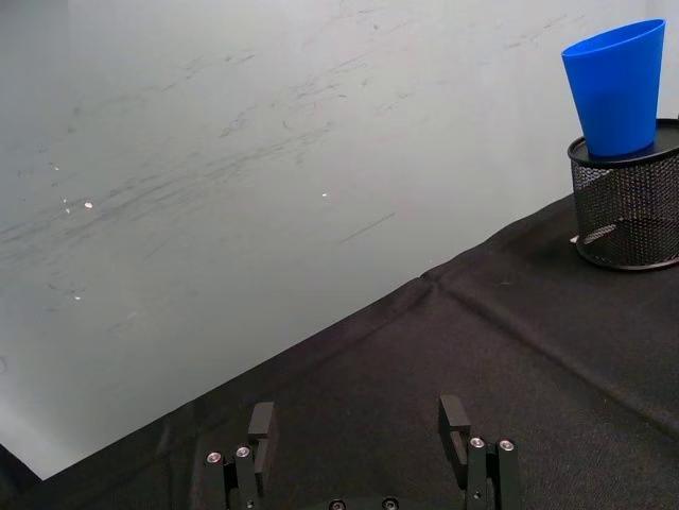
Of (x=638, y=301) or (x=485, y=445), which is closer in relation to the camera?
(x=485, y=445)

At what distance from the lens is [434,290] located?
413 millimetres

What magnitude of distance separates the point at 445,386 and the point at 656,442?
0.13m

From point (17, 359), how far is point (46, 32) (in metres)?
0.46

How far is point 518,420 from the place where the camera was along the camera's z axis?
0.27 meters

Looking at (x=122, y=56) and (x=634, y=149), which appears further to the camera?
(x=122, y=56)

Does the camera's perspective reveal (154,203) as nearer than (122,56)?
No

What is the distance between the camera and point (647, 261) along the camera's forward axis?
0.33 meters

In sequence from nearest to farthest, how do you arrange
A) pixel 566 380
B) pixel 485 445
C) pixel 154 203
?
pixel 485 445 < pixel 566 380 < pixel 154 203

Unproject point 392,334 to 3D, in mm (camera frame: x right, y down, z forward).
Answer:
(46, 78, 384)

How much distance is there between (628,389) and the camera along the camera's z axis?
25.5 centimetres

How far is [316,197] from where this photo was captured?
0.70 metres

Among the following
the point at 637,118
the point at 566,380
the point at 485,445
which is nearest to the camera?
the point at 485,445

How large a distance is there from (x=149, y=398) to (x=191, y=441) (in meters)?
0.41

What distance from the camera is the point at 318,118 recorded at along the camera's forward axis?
2.168 ft

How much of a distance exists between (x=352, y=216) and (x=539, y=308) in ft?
1.40

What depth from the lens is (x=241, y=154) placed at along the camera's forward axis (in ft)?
2.09

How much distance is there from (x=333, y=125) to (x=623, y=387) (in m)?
0.54

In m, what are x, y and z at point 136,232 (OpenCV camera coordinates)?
(-0.305, -0.025, 0.619)

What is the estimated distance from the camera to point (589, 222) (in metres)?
0.35

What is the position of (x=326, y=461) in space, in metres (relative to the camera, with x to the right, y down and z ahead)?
(-0.011, 0.148, 0.291)

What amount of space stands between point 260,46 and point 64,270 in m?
0.43

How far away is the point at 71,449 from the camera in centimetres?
68.7
